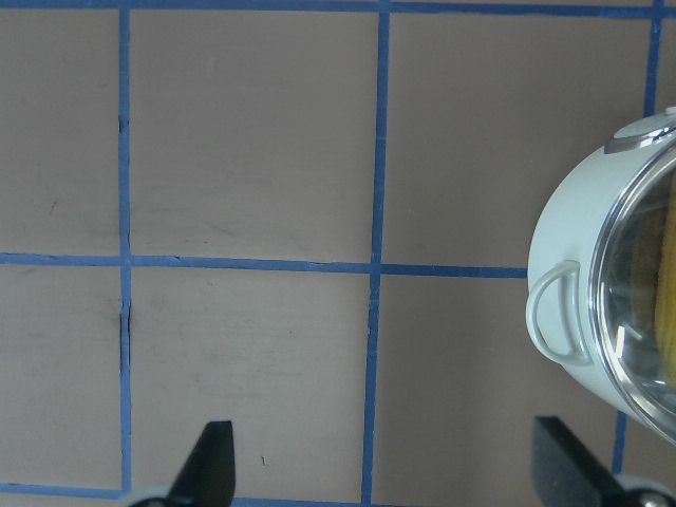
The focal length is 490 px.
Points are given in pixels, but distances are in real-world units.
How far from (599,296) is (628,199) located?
0.066 m

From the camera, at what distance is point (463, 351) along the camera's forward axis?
0.462m

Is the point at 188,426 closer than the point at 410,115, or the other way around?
the point at 410,115

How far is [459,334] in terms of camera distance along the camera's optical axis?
461 millimetres

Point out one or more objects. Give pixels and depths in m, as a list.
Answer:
- pot [570, 243]: 0.353 m

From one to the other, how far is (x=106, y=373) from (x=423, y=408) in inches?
12.21

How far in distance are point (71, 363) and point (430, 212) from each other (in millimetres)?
378

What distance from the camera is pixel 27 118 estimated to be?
0.460m

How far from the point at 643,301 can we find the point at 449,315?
0.527ft

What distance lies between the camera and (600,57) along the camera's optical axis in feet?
1.429

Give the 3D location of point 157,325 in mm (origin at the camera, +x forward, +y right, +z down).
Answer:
(471, -178, 71)

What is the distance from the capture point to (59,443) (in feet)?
1.593

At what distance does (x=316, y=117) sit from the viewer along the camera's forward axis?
45.0 cm

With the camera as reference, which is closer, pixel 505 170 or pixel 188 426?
pixel 505 170

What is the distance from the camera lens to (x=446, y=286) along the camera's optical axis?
0.458 meters

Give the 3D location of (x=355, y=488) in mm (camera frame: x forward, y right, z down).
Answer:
(477, 13, 231)

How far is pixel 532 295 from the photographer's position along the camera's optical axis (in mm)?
340
